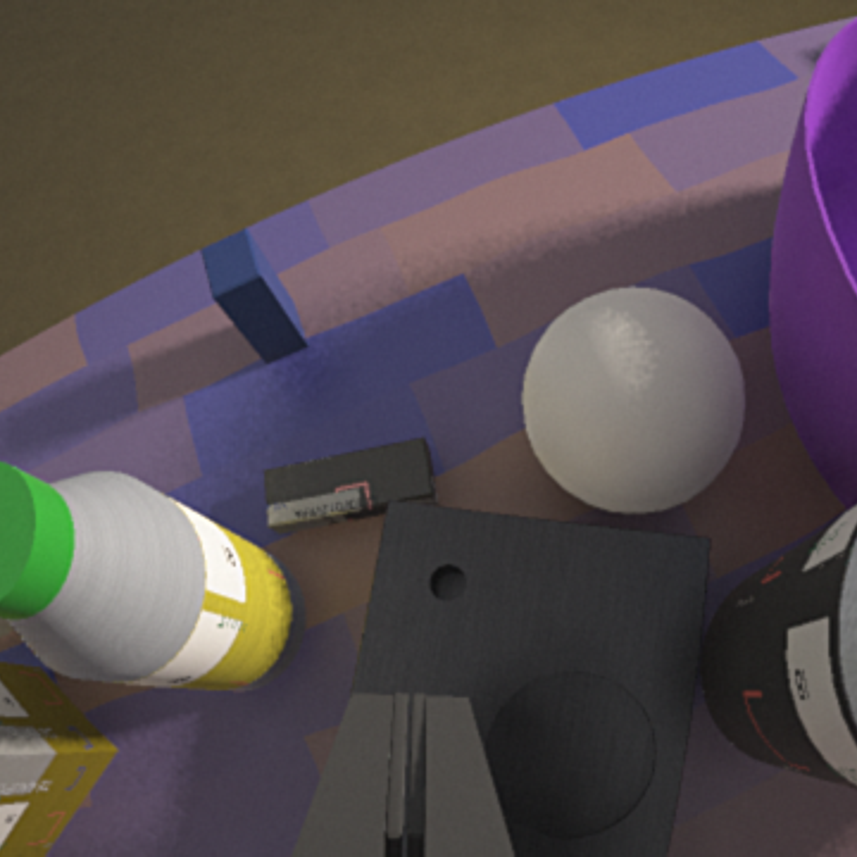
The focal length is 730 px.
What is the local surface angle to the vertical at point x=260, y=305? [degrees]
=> 0
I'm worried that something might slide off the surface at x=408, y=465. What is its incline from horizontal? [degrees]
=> 0
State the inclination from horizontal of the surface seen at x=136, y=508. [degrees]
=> 64
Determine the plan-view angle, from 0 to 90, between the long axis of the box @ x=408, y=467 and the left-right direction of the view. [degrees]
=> 9
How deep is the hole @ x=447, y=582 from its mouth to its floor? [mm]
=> 14
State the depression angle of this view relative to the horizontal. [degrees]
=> 67
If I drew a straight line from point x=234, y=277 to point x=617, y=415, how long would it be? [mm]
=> 128
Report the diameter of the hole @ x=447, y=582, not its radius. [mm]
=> 11
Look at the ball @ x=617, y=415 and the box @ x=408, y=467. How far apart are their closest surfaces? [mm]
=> 36
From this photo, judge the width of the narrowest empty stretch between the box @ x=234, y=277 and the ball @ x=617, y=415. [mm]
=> 88
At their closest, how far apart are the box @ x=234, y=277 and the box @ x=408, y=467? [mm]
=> 46
